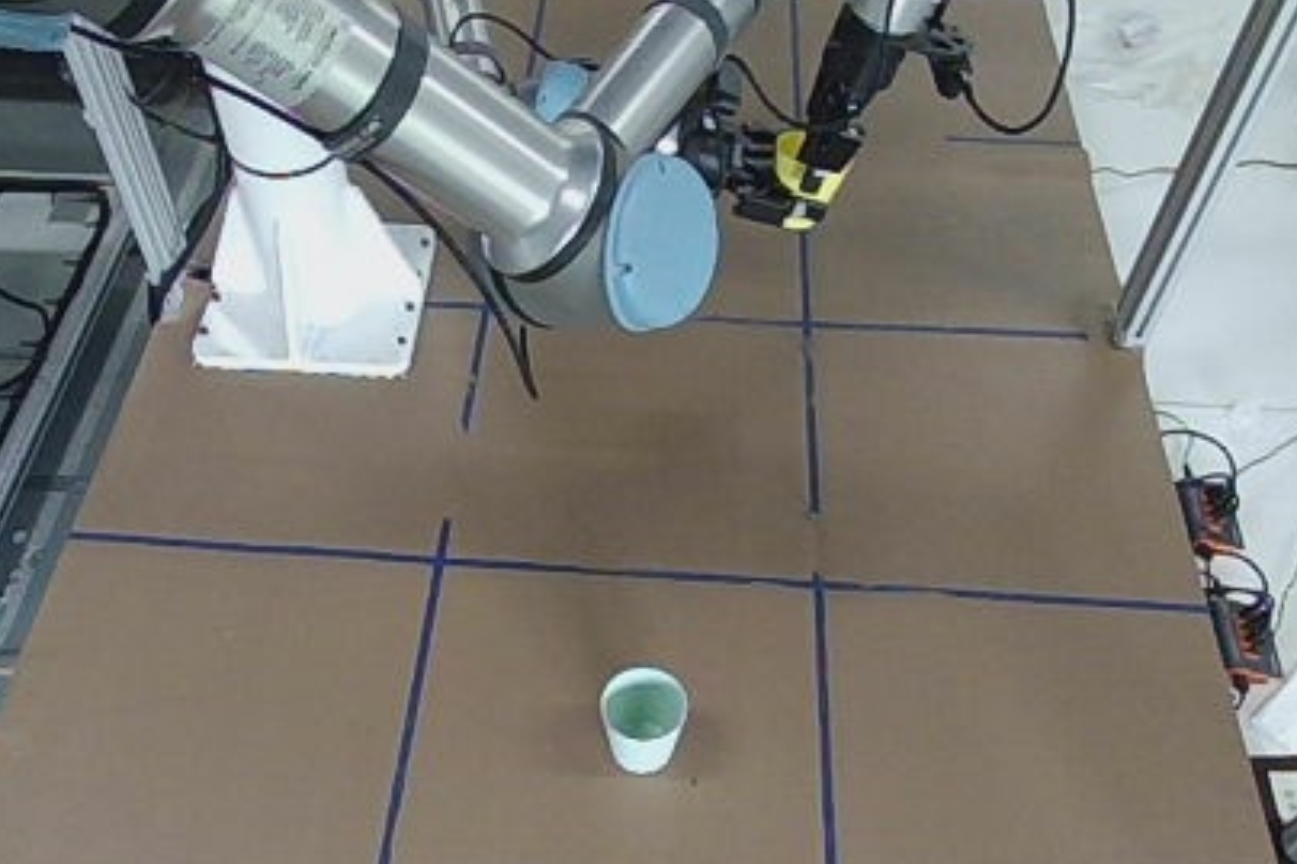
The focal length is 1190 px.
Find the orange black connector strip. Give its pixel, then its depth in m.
(1244, 624), 1.279 m
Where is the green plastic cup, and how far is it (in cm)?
(643, 708), 112.2 cm
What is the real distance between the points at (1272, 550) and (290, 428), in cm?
115.3
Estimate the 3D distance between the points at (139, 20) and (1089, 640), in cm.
99.8
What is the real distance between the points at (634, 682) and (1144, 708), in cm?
50.1
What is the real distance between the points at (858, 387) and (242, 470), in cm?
71.7
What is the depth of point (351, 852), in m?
1.065
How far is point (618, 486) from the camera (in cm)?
131.2
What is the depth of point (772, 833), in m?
1.075
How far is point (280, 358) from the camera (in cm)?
141.1
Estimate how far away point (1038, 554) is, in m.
1.262
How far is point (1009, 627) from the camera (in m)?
1.207
